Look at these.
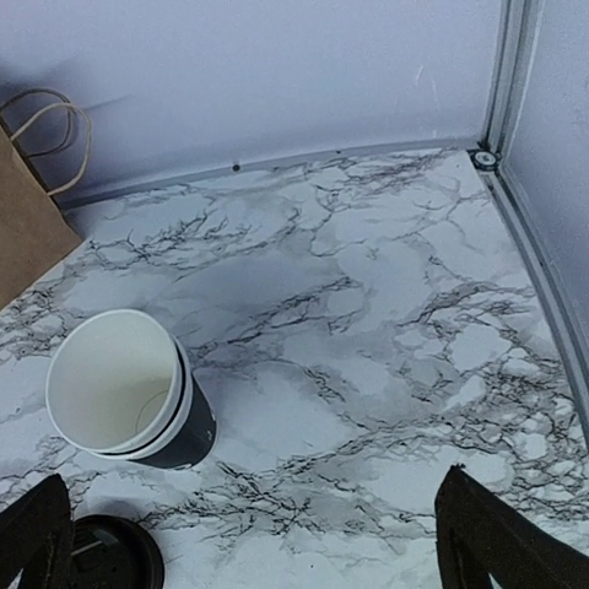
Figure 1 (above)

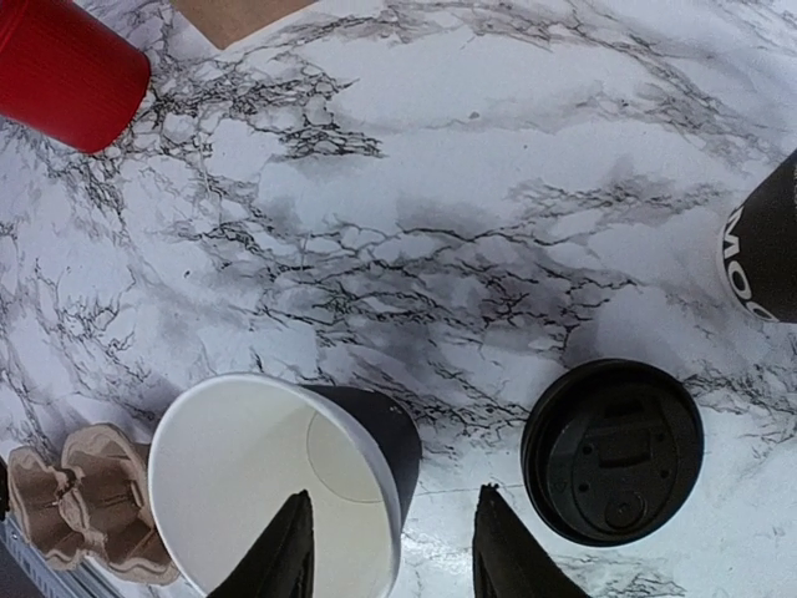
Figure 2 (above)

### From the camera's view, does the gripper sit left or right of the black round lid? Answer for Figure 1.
right

